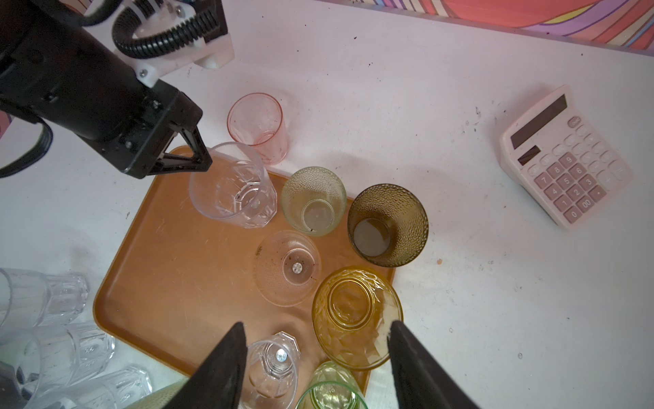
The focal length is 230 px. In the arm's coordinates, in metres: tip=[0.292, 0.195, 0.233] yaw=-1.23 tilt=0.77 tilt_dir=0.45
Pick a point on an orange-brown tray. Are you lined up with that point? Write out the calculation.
Orange-brown tray: at (178, 290)
Where the gripper would land if lowered vertically: (328, 297)
Error right in the picture ≈ -0.210 m
Error up in the picture ≈ 0.009 m
Picture right, in the arm's axes = (cos(yaw), sin(yaw)) = (cos(-1.23), sin(-1.23)) = (0.334, -0.942)
Picture up, in the arm's axes = (-sin(yaw), cos(yaw)) = (0.942, 0.334)
Move = error right × picture right + error up × picture up = -0.210 × (0.334, -0.942) + 0.009 × (0.942, 0.334) = (-0.062, 0.201) m
Target = tip + move = (0.292, 0.195) + (-0.062, 0.201) = (0.230, 0.396) m
Distance to move = √((-0.062)² + 0.201²) = 0.210 m
Lined up (within 0.02 m)? 0.210 ≥ 0.02, so no
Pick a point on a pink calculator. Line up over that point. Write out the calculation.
Pink calculator: at (559, 159)
Where the gripper would land if lowered vertically: (328, 297)
Error right in the picture ≈ 0.305 m
Error up in the picture ≈ 0.156 m
Picture right, in the arm's axes = (cos(yaw), sin(yaw)) = (cos(-1.23), sin(-1.23)) = (0.334, -0.942)
Picture up, in the arm's axes = (-sin(yaw), cos(yaw)) = (0.942, 0.334)
Move = error right × picture right + error up × picture up = 0.305 × (0.334, -0.942) + 0.156 × (0.942, 0.334) = (0.249, -0.235) m
Target = tip + move = (0.292, 0.195) + (0.249, -0.235) = (0.541, -0.040) m
Distance to move = √(0.249² + (-0.235)²) = 0.342 m
Already lined up (within 0.02 m)? 0.342 ≥ 0.02, so no
